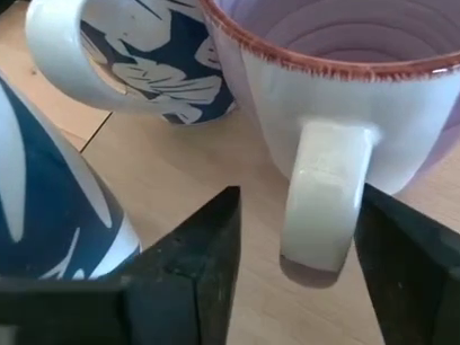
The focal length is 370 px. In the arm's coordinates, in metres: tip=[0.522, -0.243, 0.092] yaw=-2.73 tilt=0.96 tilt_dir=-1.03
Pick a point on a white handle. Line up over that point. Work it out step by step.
White handle: pixel (336, 143)
Where the gripper would land: (296, 204)
Gap right in the picture ≈ 0.012 m
Gap up in the picture ≈ -0.001 m
Picture right, in the arm's axes = (cos(yaw), sin(yaw)) = (cos(-2.73), sin(-2.73)) = (-0.916, -0.400)
Picture up, in the arm's axes = (-sin(yaw), cos(yaw)) = (0.400, -0.916)
Move = gap right * picture right + gap up * picture up = 0.012 * (-0.916, -0.400) + (-0.001) * (0.400, -0.916) = (-0.011, -0.004) m
Target = tip + move = (0.522, -0.243) + (-0.011, -0.004) = (0.511, -0.247) m
Length of the move = sqrt((-0.011)^2 + (-0.004)^2) = 0.012 m
Lined up before moving (within 0.02 m)? 0.012 < 0.02, so yes
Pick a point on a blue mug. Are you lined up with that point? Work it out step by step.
Blue mug: pixel (10, 213)
Where the gripper would land: (296, 204)
Gap right in the picture ≈ -0.060 m
Gap up in the picture ≈ -0.014 m
Picture right, in the arm's axes = (cos(yaw), sin(yaw)) = (cos(-2.73), sin(-2.73)) = (-0.916, -0.400)
Picture up, in the arm's axes = (-sin(yaw), cos(yaw)) = (0.400, -0.916)
Move = gap right * picture right + gap up * picture up = -0.060 * (-0.916, -0.400) + (-0.014) * (0.400, -0.916) = (0.049, 0.037) m
Target = tip + move = (0.522, -0.243) + (0.049, 0.037) = (0.571, -0.206) m
Length of the move = sqrt(0.049^2 + 0.037^2) = 0.061 m
Lined up (within 0.02 m)? 0.061 >= 0.02, so no
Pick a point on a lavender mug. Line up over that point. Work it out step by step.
Lavender mug: pixel (371, 29)
Where the gripper would land: (296, 204)
Gap right in the picture ≈ 0.032 m
Gap up in the picture ≈ 0.068 m
Picture right, in the arm's axes = (cos(yaw), sin(yaw)) = (cos(-2.73), sin(-2.73)) = (-0.916, -0.400)
Picture up, in the arm's axes = (-sin(yaw), cos(yaw)) = (0.400, -0.916)
Move = gap right * picture right + gap up * picture up = 0.032 * (-0.916, -0.400) + 0.068 * (0.400, -0.916) = (-0.002, -0.075) m
Target = tip + move = (0.522, -0.243) + (-0.002, -0.075) = (0.520, -0.318) m
Length of the move = sqrt((-0.002)^2 + (-0.075)^2) = 0.075 m
Lined up before moving (within 0.02 m)? 0.075 >= 0.02, so no
